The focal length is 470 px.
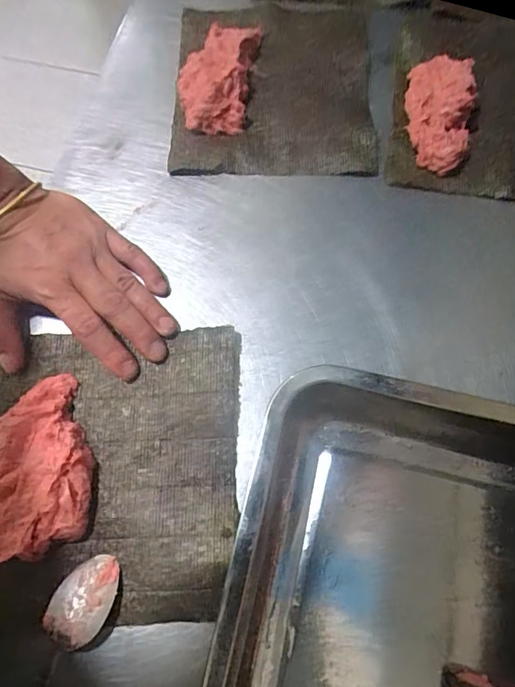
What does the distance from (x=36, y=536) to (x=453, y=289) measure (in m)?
0.352

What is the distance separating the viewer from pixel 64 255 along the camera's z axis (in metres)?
0.346

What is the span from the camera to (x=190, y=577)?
1.014ft

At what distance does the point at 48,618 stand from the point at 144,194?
0.330m

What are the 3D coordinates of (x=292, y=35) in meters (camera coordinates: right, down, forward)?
(0.034, -0.301, 0.461)

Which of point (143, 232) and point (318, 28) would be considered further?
point (318, 28)

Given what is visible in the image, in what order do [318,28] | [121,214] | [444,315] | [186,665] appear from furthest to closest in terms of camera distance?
[318,28] > [121,214] > [444,315] > [186,665]

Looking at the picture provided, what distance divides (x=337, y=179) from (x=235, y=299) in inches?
5.83

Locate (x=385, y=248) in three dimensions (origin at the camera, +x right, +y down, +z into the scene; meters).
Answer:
(0.107, -0.080, 0.395)

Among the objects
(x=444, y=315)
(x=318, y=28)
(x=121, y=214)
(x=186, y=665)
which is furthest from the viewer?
(x=318, y=28)

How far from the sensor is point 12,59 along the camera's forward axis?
146.9cm

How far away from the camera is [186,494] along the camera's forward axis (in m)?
0.332

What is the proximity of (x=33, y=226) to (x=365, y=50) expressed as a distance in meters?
0.361

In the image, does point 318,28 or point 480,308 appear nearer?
point 480,308

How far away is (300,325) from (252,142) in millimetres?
184

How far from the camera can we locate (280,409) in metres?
0.298

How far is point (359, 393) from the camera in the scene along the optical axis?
30.3 cm

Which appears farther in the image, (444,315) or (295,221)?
(295,221)

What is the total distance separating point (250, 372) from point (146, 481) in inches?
4.33

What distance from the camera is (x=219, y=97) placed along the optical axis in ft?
1.385

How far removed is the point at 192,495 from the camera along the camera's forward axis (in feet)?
1.086

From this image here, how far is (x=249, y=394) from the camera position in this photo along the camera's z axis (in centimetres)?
35.8

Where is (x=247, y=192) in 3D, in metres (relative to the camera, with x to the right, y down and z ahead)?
(-0.009, -0.135, 0.421)
